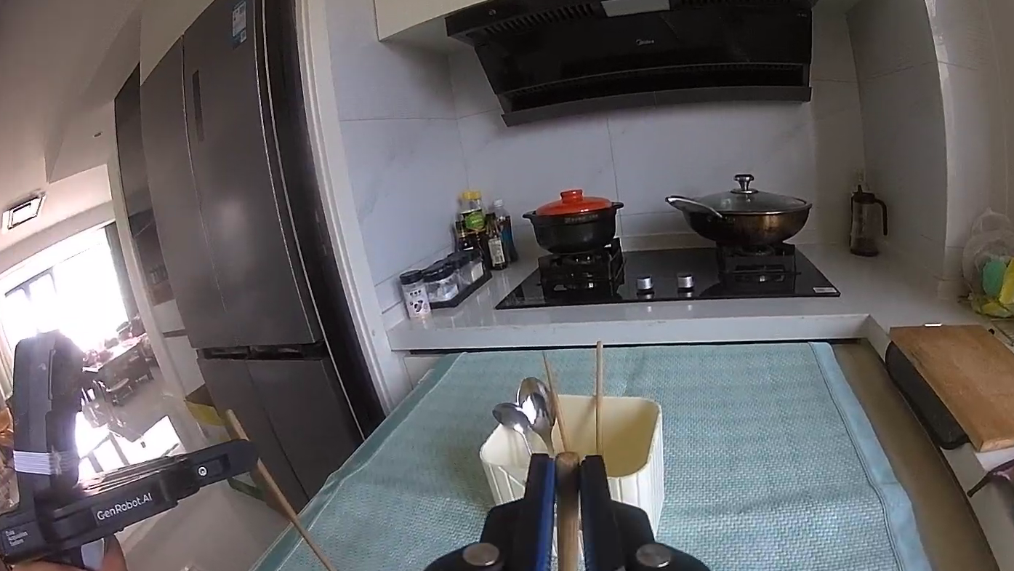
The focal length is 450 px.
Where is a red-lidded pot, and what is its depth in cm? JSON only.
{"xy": [577, 223], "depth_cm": 103.0}
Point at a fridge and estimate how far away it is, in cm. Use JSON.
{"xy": [226, 193], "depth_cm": 89.9}
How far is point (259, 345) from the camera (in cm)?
109.2
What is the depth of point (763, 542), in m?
0.400
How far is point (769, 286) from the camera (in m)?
0.883
